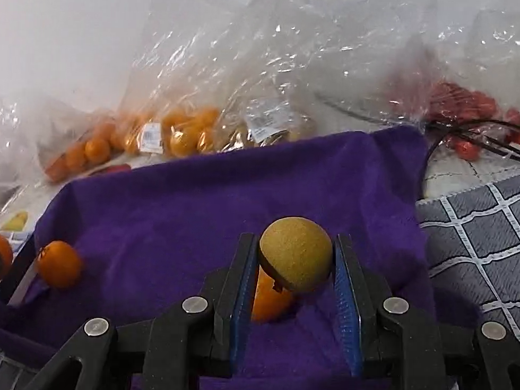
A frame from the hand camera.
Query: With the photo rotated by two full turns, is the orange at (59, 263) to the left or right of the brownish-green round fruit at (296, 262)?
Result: left
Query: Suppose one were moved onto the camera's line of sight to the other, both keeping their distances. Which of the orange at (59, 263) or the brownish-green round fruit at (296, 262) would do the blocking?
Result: the brownish-green round fruit
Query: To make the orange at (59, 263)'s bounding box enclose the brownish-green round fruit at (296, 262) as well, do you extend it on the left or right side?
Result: right
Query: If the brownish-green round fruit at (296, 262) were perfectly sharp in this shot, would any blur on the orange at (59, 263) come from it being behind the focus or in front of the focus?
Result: behind the focus
